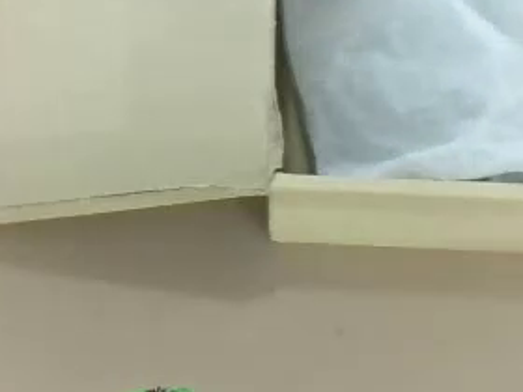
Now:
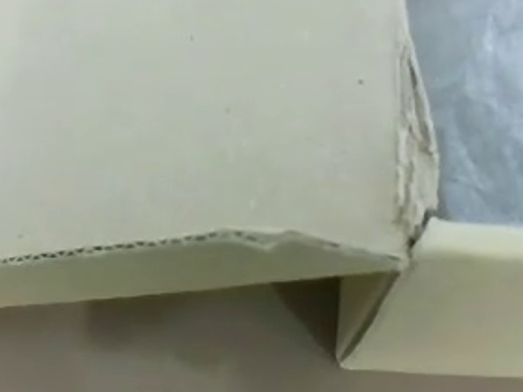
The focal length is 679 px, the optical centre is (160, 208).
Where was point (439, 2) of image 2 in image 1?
[318, 26]
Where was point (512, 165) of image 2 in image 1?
[348, 130]
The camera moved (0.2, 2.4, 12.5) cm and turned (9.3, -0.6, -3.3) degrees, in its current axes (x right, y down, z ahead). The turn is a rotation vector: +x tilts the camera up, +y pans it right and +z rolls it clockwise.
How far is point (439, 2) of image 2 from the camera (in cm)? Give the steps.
Match in image 1: (318, 26)
Lens distortion: too large to triangulate
Estimated depth ≈ 15.5 cm
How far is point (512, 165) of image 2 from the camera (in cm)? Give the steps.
Match in image 1: (348, 130)
Lens distortion: too large to triangulate
Estimated depth ≈ 12.8 cm
